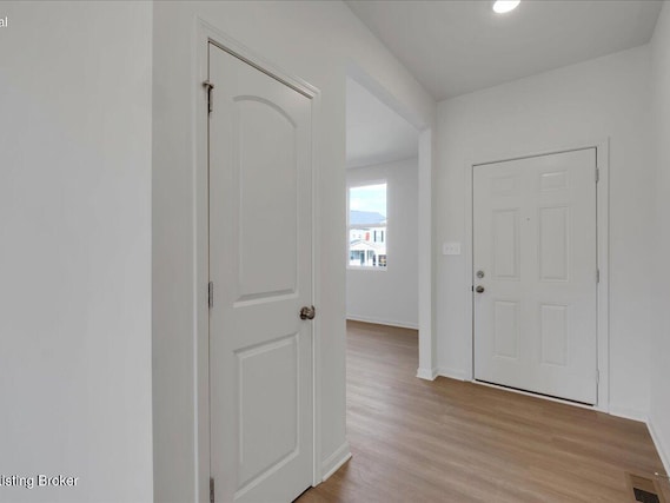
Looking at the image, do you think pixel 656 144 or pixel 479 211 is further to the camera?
pixel 479 211

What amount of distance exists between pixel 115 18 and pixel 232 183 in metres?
0.63

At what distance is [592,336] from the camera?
2.67m

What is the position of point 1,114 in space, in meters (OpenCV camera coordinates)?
(-0.88, -0.36, 0.82)

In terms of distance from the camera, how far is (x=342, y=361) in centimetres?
197

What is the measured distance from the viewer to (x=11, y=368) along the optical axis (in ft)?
2.74

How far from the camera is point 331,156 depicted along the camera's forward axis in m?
1.87

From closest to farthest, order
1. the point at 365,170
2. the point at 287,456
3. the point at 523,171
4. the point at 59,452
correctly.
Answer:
the point at 59,452 < the point at 287,456 < the point at 523,171 < the point at 365,170

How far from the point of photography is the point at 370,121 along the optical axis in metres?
3.83

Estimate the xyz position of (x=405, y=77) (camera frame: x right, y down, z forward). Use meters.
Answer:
(0.59, -1.46, 2.74)

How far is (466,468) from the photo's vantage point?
6.22 feet

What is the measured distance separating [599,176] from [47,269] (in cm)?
344

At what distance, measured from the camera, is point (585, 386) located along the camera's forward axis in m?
2.69

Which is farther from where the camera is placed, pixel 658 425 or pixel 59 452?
pixel 658 425

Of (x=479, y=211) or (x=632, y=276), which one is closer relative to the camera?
(x=632, y=276)

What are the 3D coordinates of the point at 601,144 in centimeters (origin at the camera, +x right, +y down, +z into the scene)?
(209, -84, 263)

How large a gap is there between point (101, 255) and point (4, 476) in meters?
0.64

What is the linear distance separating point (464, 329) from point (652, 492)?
159cm

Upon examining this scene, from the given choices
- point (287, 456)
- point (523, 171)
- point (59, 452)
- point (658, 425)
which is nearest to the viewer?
point (59, 452)

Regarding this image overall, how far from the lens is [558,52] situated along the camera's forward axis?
101 inches

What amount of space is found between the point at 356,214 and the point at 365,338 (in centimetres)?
241

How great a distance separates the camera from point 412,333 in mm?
5059

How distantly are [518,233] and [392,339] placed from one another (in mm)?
2407
